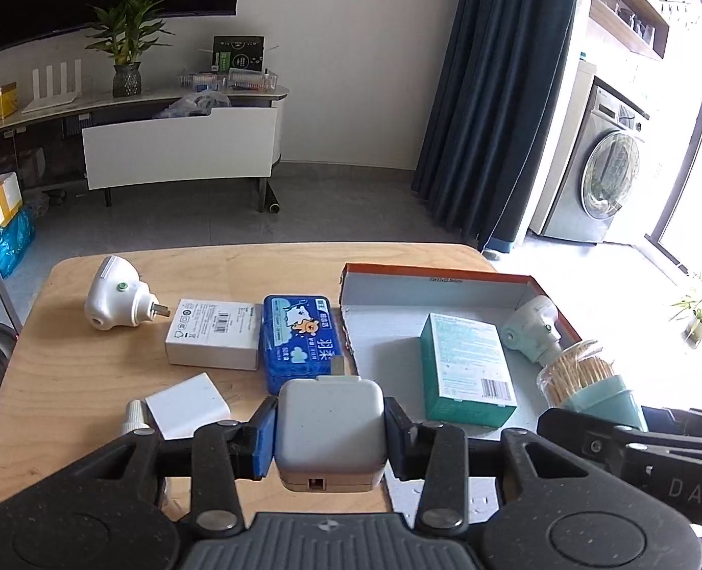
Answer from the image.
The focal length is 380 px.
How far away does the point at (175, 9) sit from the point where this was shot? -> About 100.5cm.
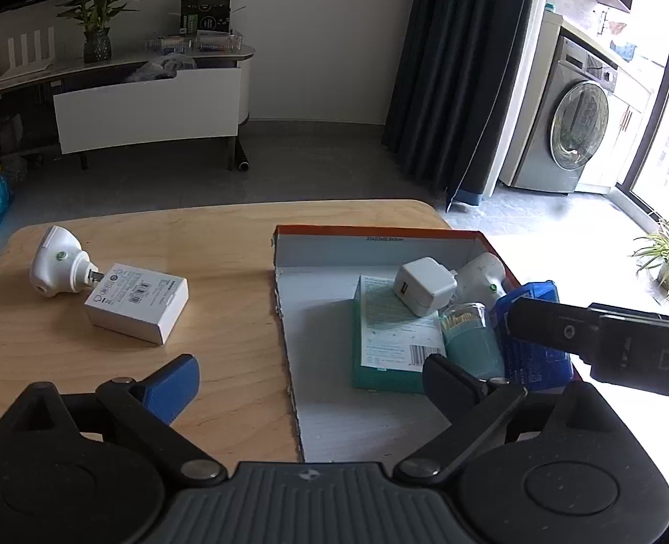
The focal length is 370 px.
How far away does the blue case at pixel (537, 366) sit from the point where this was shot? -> About 25.4cm.
